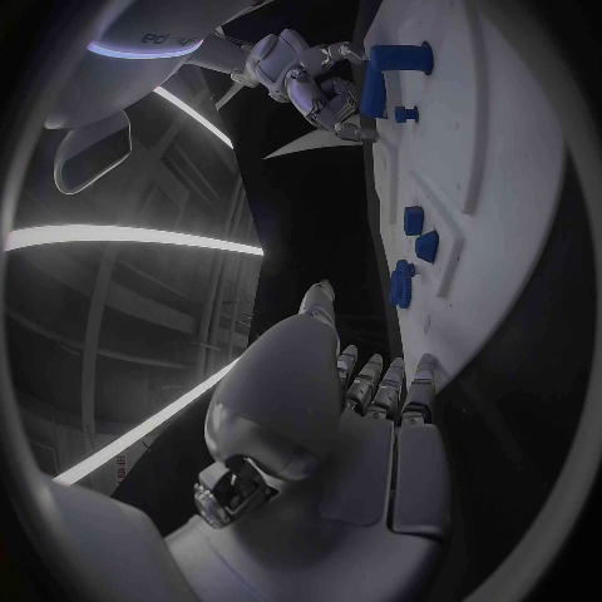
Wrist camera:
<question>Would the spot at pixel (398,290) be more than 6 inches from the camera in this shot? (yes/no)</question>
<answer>yes</answer>
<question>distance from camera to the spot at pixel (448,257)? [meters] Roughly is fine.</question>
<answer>0.09 meters</answer>
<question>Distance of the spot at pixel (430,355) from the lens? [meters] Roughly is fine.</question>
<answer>0.13 meters</answer>
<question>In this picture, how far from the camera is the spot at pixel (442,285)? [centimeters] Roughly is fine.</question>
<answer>10 centimeters</answer>
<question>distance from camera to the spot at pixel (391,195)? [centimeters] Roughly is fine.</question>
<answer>21 centimeters</answer>
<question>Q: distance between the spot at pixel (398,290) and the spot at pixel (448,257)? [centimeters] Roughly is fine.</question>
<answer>12 centimeters</answer>
